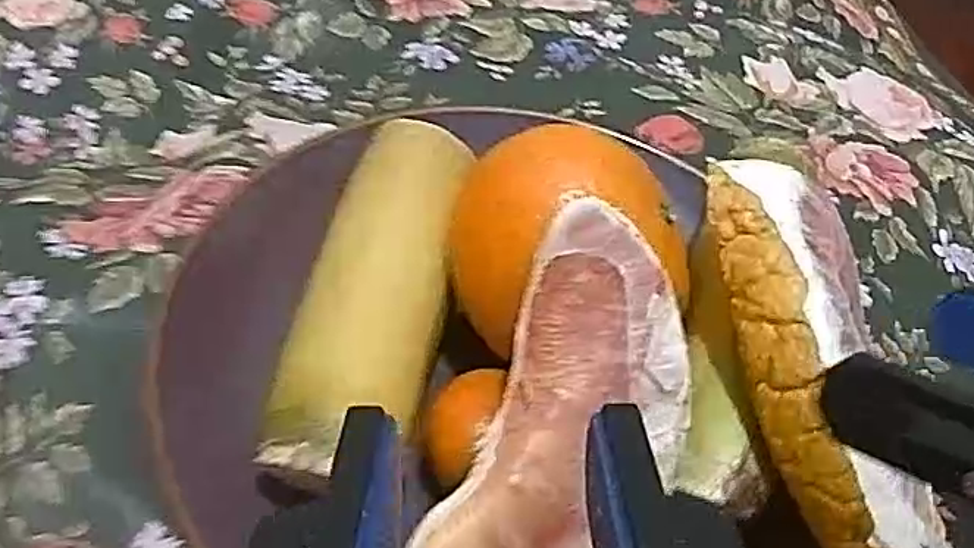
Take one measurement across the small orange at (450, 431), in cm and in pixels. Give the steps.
Actual span ≈ 2.7 cm
Opposite edges: (432, 474), (478, 369)
Span in the image = √((478 - 432)² + (474 - 369)²) = 115 px
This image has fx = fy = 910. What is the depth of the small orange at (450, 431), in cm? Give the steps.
Distance = focal length · actual span / span in the image = 910 · 2.7 / 115 = 21.4 cm
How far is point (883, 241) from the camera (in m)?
0.311
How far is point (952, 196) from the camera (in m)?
0.344
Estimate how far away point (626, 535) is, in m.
0.091
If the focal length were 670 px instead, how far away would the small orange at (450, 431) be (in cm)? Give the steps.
Distance = focal length · actual span / span in the image = 670 · 2.7 / 115 = 15.7 cm
